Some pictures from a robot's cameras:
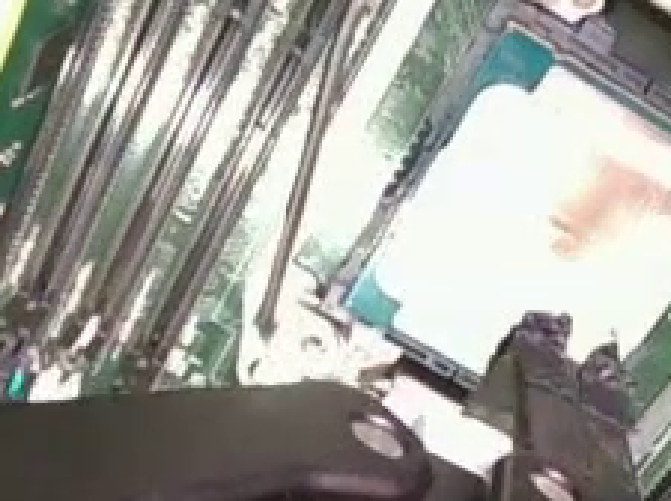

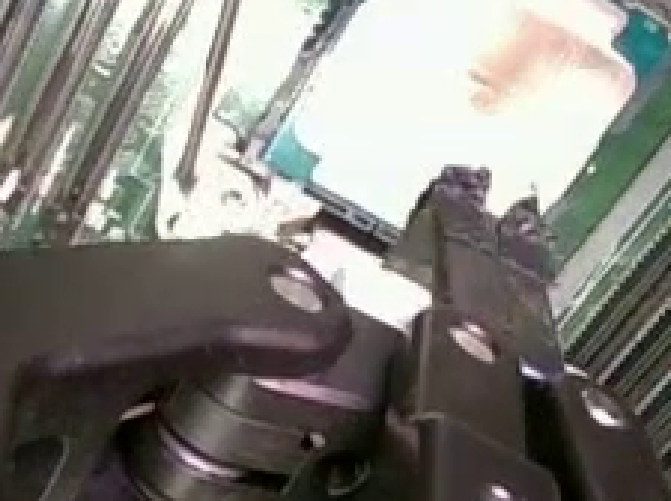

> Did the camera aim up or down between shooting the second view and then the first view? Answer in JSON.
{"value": "up"}
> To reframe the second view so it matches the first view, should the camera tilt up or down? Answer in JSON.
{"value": "up"}
